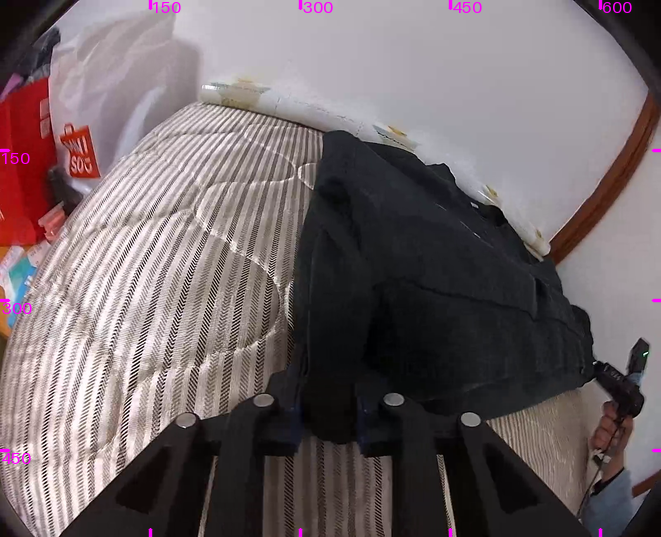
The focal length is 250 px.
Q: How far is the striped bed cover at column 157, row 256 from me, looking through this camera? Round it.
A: 5 inches, roughly.
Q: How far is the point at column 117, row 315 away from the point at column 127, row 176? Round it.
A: About 5 inches, straight-line.
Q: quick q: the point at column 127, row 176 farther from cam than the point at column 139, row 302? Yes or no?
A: Yes
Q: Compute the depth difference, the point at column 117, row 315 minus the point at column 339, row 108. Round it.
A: Around -9 inches, I think.
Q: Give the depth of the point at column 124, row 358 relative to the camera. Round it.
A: It's about 3 inches away.
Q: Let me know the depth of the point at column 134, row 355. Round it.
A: Depth: 4 inches.
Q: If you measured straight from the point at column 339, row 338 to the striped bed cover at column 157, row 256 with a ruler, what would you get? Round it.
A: Straight line: 4 inches.
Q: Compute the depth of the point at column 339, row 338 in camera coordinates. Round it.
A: I'd estimate 4 inches.
